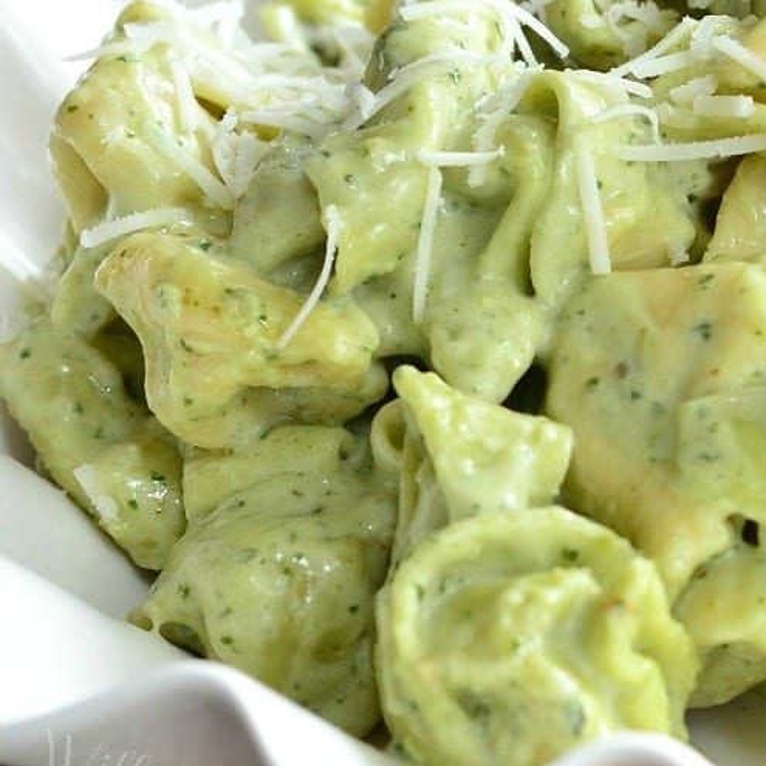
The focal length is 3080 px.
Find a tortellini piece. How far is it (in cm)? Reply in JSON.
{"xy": [525, 647], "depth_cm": 29.4}
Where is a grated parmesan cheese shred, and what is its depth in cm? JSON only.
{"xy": [426, 243], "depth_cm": 33.0}
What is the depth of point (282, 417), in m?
0.335
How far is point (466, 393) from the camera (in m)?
0.320
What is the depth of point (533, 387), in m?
0.332
